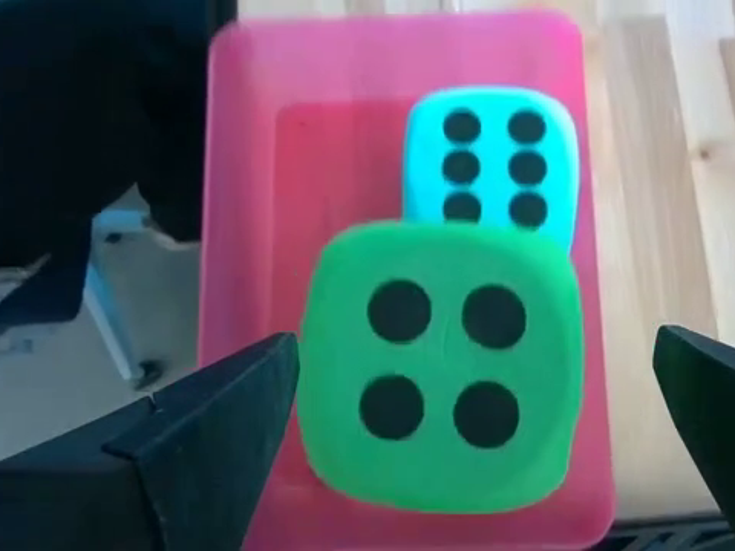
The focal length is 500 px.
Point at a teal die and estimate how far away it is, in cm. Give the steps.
Position in the image: (489, 153)
Edges: (407, 151), (578, 172)
Apparent size = √((578 − 407)² + (172 − 151)²) = 172 px
Actual size ≈ 7.7 cm
Distance = focal length × actual size / apparent size = 500 × 7.7 / 172 = 22.4 cm
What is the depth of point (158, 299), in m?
1.118
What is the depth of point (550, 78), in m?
0.270
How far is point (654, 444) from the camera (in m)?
0.283
